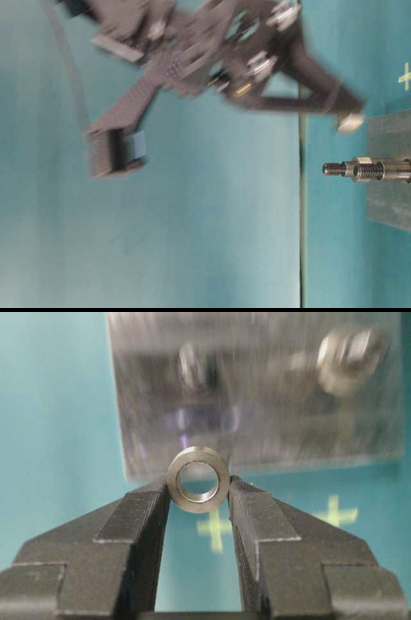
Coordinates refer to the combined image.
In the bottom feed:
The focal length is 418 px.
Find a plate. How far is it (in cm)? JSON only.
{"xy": [257, 396], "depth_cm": 22.3}
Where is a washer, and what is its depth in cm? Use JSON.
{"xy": [197, 479], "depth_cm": 23.3}
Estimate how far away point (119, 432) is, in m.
0.25
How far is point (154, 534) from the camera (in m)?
0.13
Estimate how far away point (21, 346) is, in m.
0.24
